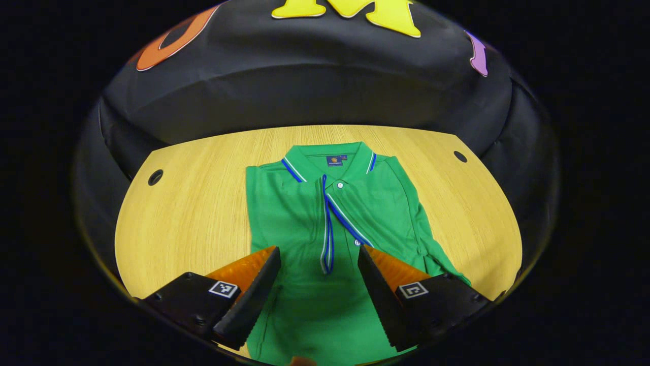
Operator: Estimate the true distance between point (206, 179) and point (252, 297). A rough figure will do.
Robot: My estimate is 26 cm.
Operator: How far does the camera sit from point (335, 274)? A rough figure will do.
Robot: The depth is 16 cm.
Operator: From the camera, how far is point (252, 297)? A rough figure will do.
Robot: Approximately 7 cm.
